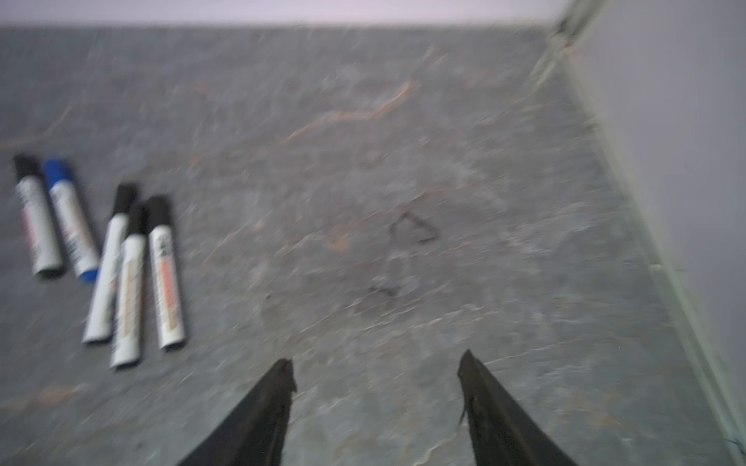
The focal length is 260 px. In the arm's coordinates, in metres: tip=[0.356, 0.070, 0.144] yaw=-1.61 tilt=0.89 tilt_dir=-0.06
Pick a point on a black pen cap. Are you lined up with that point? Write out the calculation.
Black pen cap: at (159, 209)
Spot straight below the gripper: (370, 360)
Offset right in the image ~ -0.204 m
Offset up in the image ~ 0.126 m
Image right, in the arm's axes = (cos(yaw), sin(yaw)) = (cos(-1.61), sin(-1.61)) = (-0.039, -0.999)
Image up, in the arm's axes = (-sin(yaw), cos(yaw)) = (0.999, -0.039)
Move = offset right * image right + offset up * image up = -0.204 * (-0.039, -0.999) + 0.126 * (0.999, -0.039) = (0.134, 0.199) m
Goal = tip + move = (0.356, 0.070) + (0.134, 0.199) = (0.490, 0.269) m
Length of the move = sqrt(0.134**2 + 0.199**2) = 0.240 m
Lined up (within 0.02 m)? 0.240 >= 0.02, so no
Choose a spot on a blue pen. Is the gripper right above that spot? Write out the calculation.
Blue pen: at (76, 233)
Spot straight below the gripper: (370, 360)
Offset right in the image ~ -0.260 m
Offset up in the image ~ 0.098 m
Image right, in the arm's axes = (cos(yaw), sin(yaw)) = (cos(-1.61), sin(-1.61)) = (-0.039, -0.999)
Image up, in the arm's axes = (-sin(yaw), cos(yaw)) = (0.999, -0.039)
Move = offset right * image right + offset up * image up = -0.260 * (-0.039, -0.999) + 0.098 * (0.999, -0.039) = (0.108, 0.256) m
Goal = tip + move = (0.356, 0.070) + (0.108, 0.256) = (0.464, 0.326) m
Length of the move = sqrt(0.108**2 + 0.256**2) = 0.278 m
Lined up (within 0.02 m)? 0.278 >= 0.02, so no
